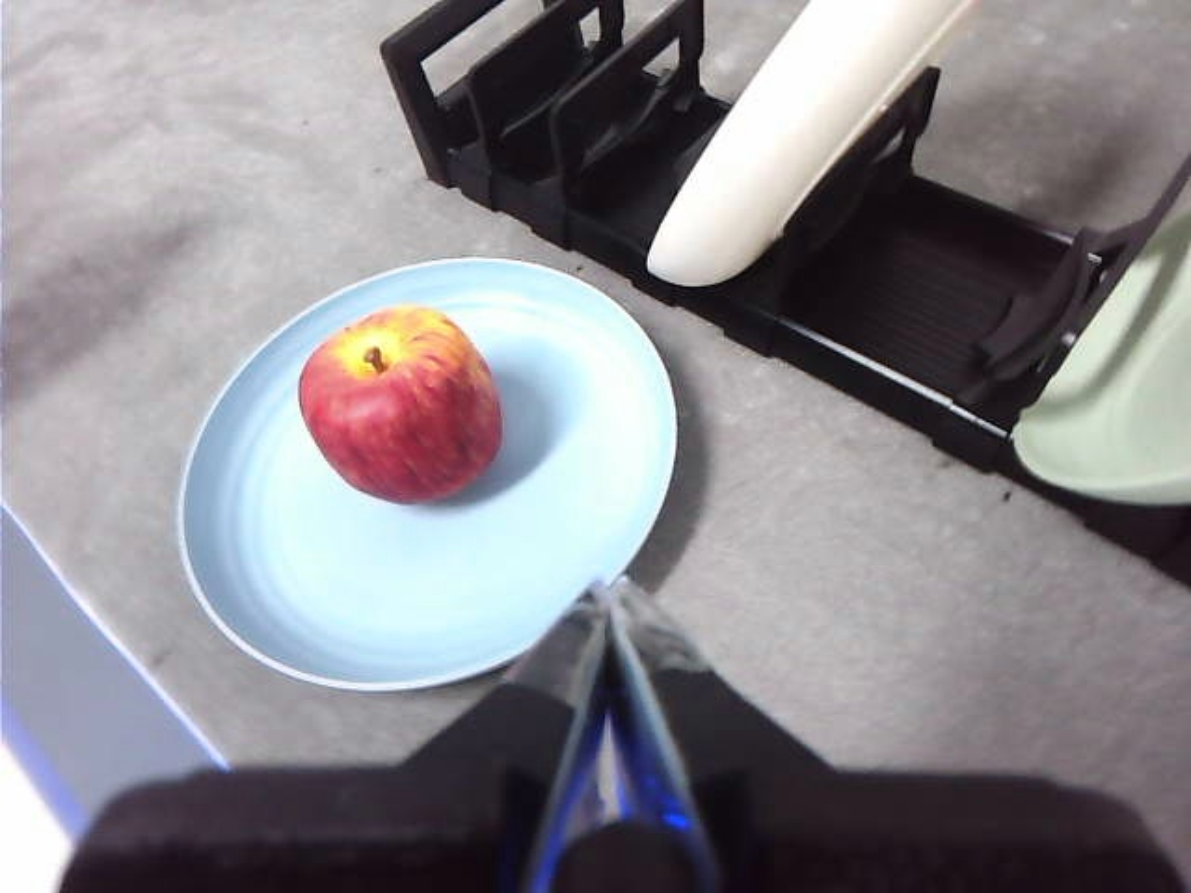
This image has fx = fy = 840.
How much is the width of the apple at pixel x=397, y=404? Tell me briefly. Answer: The apple at pixel x=397, y=404: about 7 cm.
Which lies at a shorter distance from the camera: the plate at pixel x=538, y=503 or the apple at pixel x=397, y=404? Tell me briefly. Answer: Should be the apple.
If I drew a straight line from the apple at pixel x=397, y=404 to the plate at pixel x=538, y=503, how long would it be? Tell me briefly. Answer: That's roughly 7 cm.
